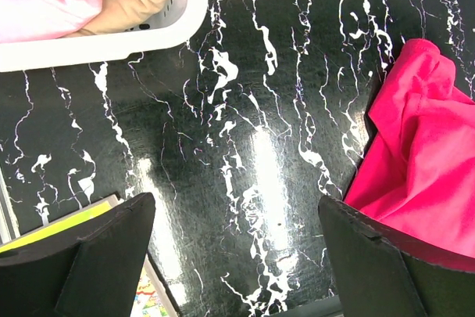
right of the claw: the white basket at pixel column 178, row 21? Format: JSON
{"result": false}

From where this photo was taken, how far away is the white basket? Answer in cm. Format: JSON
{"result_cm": 21.5}

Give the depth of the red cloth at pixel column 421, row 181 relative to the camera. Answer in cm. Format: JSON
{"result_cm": 32.5}

